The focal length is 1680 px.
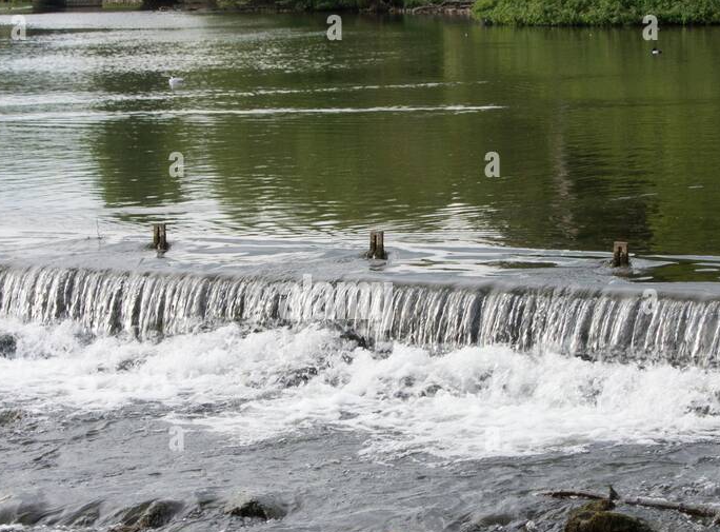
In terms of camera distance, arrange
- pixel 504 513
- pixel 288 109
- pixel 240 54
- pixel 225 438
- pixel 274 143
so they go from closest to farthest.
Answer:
pixel 504 513
pixel 225 438
pixel 274 143
pixel 288 109
pixel 240 54

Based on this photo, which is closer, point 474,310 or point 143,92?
point 474,310

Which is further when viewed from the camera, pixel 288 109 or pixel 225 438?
pixel 288 109

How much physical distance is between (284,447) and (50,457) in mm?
2066

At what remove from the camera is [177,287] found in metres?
18.5

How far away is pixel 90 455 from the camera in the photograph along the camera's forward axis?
1476cm

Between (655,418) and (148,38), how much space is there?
167 ft

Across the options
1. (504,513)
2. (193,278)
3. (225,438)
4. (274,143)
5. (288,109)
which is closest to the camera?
(504,513)

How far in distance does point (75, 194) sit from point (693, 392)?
11.9 metres

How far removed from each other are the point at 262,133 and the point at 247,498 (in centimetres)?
1830

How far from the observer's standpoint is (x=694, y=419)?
15.1 metres

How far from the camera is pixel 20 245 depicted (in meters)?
20.8

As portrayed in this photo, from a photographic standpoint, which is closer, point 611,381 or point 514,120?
point 611,381

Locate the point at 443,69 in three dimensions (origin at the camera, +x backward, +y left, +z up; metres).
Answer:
(-43.32, -2.13, 5.02)

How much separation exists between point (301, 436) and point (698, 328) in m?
4.06

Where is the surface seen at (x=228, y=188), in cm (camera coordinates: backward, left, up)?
(-2489, 194, 115)

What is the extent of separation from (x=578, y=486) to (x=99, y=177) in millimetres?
14403

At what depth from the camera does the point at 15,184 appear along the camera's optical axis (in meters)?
25.9

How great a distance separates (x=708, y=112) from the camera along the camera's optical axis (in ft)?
103

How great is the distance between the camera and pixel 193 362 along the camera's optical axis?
1740 cm

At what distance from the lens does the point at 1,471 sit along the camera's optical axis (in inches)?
564

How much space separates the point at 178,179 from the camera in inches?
1018

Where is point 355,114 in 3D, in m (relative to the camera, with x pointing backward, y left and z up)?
(-33.35, 0.10, 2.98)
